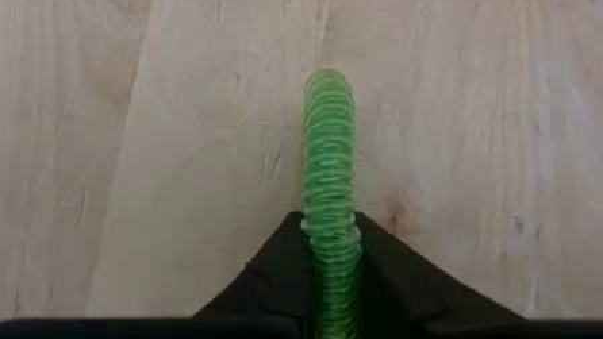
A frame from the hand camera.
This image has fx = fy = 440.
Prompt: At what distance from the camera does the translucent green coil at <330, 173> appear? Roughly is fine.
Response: Approximately 9 centimeters.

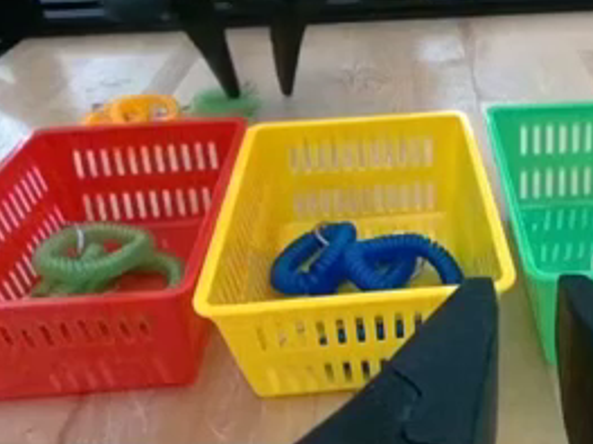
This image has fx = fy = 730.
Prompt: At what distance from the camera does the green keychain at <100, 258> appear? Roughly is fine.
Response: Approximately 36 centimeters.

